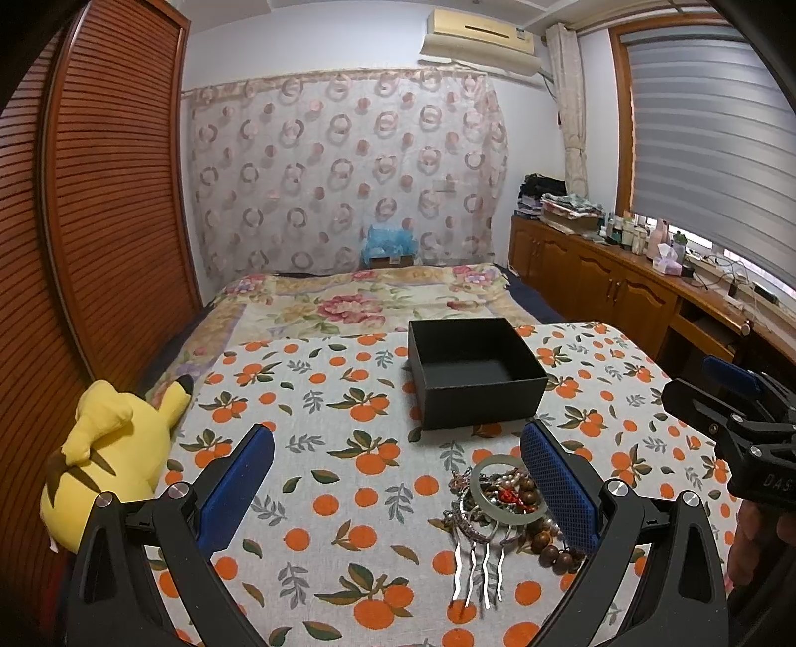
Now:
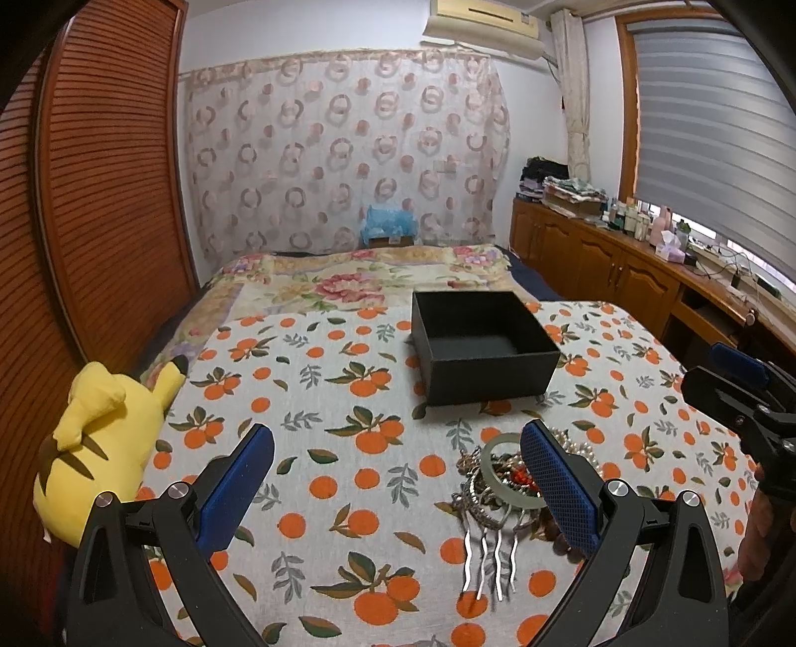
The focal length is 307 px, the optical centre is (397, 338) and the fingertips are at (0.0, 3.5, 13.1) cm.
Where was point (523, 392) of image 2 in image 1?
[514, 415]
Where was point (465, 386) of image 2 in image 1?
[458, 411]
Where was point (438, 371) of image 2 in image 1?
[431, 398]
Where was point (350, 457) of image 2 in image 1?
[351, 477]
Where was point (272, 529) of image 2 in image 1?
[279, 542]
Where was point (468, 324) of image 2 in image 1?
[462, 350]
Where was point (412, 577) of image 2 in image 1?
[407, 586]
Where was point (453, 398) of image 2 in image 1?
[446, 423]
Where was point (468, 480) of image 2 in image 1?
[458, 499]
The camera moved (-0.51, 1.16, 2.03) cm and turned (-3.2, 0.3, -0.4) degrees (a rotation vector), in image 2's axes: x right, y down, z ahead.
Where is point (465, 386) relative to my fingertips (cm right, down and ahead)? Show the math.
Same point in image 1: (458, 411)
Lens distortion: small
With the camera's turn undone = (458, 411) rotated by (3.2, -0.3, 0.4) degrees = (455, 393)
Shift in x = 455 − 465 = -10 px
Pixels from centre = 455 − 397 = 58 px
Depth = (focal length × move right − pixels from centre × move ahead) ÷ shift = (307 × (-0.51) − 58 × 2.03) ÷ (-10) = (-156.57 − 117.74) ÷ (-10) = -274.31 ÷ (-10) = 27.4 cm
Right of the camera = (x − centre x) × depth ÷ focal length = (465 − 397) × 27.4 ÷ 307 = 6.1 cm
Down from the camera = (y − centre y) × depth ÷ focal length = (386 − 338) × 27.4 ÷ 307 = 4.3 cm
Offset = (right, down, depth) − fingertips = (6.1, 4.3, 27.4) − (0.0, 3.5, 13.1) = (6.1, 0.8, 14.3) cm
Is that point where the fingertips would close? no
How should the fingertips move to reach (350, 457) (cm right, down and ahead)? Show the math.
Same point in image 1: (351, 477)
Lens distortion: small
With the camera's turn undone = (351, 477) rotated by (3.2, -0.3, 0.4) degrees = (350, 457)
Shift in x = 350 − 350 = 0 px, too small to triangulate
Depth by eye ≈ 23.5 cm
Right of the camera ≈ -3.8 cm
Down from the camera ≈ 9.7 cm
Offset = (right, down, depth) − fingertips = (-3.8, 9.7, 23.5) − (0.0, 3.5, 13.1) = (-3.8, 6.2, 10.4) cm
Is that point where the fingertips would close? no
